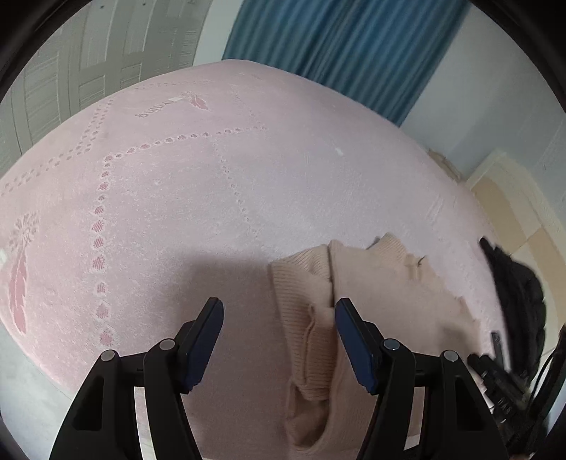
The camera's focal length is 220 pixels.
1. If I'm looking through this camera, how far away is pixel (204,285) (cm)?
about 19.5 cm
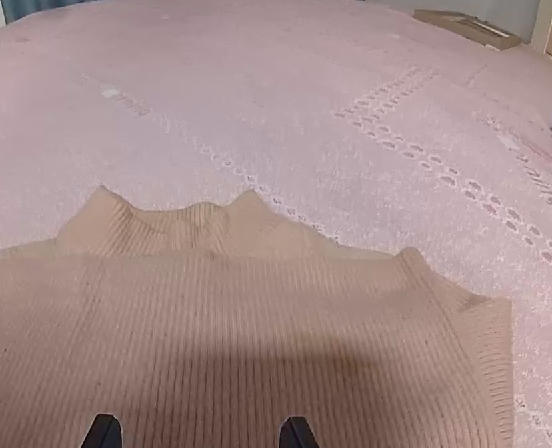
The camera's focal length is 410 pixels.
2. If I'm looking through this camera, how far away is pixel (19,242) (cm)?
about 27.5 cm
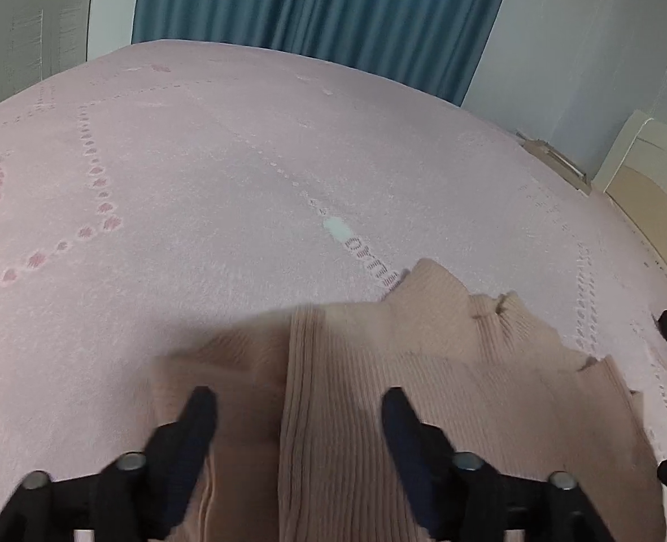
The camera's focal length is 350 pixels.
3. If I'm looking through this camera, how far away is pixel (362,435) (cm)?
about 14.5 cm
